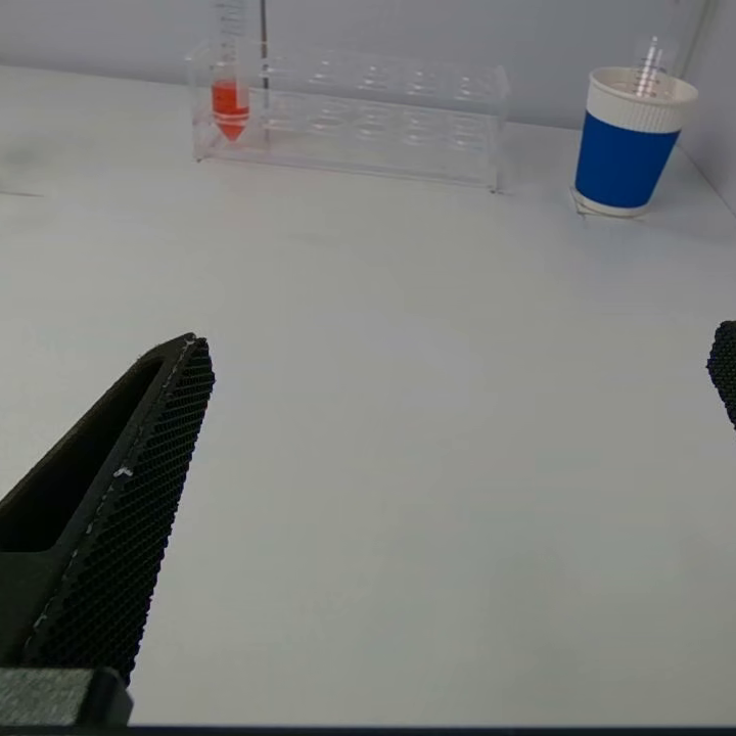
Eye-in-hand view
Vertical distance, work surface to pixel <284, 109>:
0.028 m
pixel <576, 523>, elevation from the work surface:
0.000 m
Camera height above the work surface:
0.210 m
